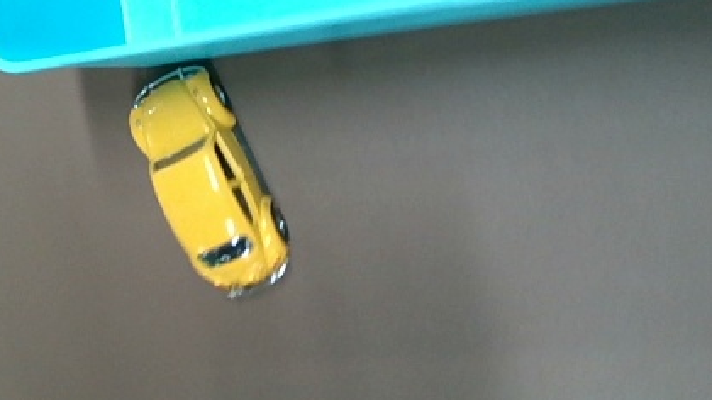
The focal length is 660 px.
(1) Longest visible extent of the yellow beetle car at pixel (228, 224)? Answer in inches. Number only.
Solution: 4.4
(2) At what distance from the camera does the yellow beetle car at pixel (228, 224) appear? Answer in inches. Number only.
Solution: 11.9
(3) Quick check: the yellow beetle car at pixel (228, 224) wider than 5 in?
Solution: nope
